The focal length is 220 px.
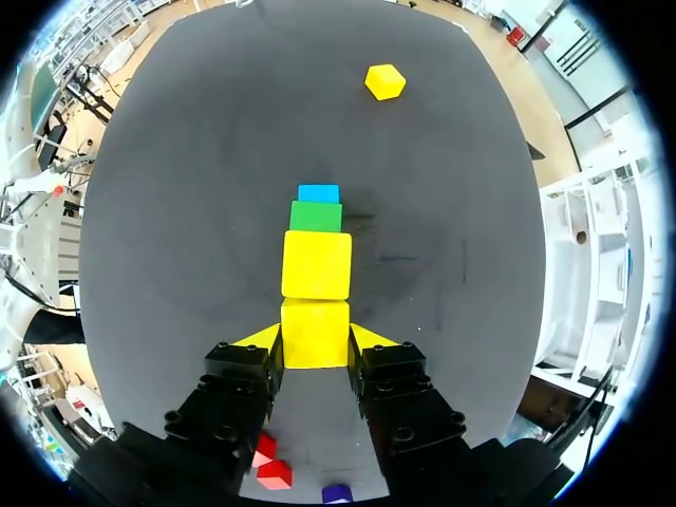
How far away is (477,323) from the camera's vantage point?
18.8 centimetres

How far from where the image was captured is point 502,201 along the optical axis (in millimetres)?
202

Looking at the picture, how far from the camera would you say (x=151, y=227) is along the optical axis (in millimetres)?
181

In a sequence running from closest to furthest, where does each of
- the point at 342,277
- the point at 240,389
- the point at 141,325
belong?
the point at 240,389, the point at 342,277, the point at 141,325

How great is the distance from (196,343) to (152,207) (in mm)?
147

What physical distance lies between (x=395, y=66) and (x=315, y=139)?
17.2 centimetres

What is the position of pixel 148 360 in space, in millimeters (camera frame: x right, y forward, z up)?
(-197, 167, -129)

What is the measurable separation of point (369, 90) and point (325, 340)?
0.825 ft

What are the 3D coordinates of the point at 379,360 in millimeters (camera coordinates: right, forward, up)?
(21, 72, -42)

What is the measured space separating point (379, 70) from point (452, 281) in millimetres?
232

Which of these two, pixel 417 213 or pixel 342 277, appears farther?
pixel 417 213

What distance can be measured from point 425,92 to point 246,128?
21.8 cm

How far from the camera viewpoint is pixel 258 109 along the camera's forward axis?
197 millimetres

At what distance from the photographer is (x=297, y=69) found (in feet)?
0.67

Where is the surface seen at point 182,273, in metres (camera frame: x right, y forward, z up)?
(-0.133, 0.179, -0.025)

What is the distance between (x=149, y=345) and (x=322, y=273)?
224mm

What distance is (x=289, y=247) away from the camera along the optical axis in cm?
9.8

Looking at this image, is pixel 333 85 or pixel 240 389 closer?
pixel 240 389

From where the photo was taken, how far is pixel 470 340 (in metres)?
0.19

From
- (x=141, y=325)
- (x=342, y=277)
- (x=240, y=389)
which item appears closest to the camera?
(x=240, y=389)

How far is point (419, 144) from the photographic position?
20.1 cm

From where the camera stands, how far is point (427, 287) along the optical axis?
0.620 feet

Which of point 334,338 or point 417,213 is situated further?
point 417,213
